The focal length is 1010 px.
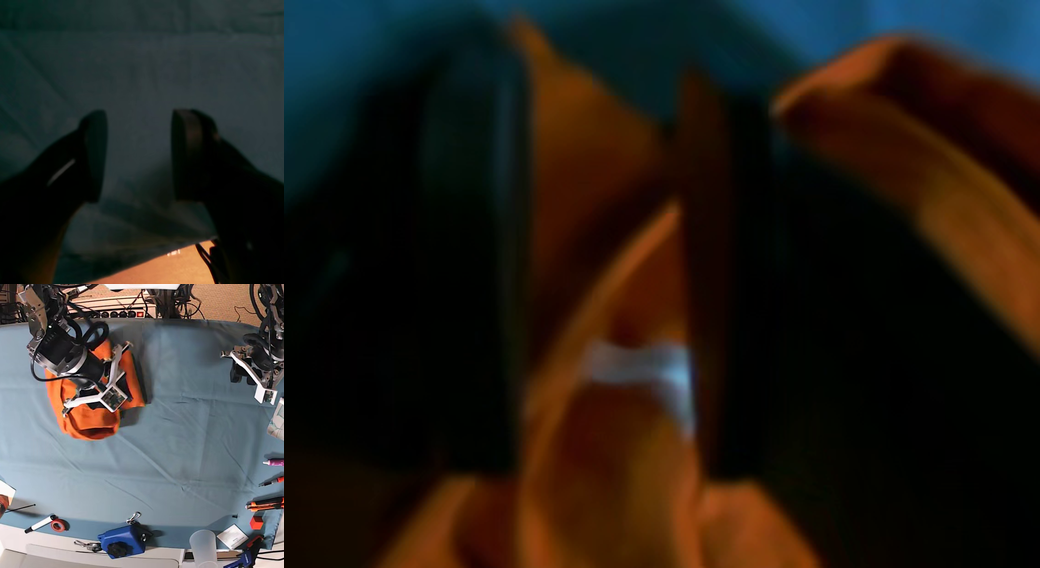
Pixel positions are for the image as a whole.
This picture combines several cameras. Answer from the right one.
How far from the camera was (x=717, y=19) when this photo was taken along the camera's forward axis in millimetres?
260

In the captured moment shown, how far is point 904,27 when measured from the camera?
0.912ft

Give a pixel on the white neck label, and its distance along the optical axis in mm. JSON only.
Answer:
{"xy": [640, 374], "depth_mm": 220}

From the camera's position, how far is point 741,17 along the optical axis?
26.2 centimetres

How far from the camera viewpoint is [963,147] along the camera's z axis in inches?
10.01

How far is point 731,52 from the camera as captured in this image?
0.260 m
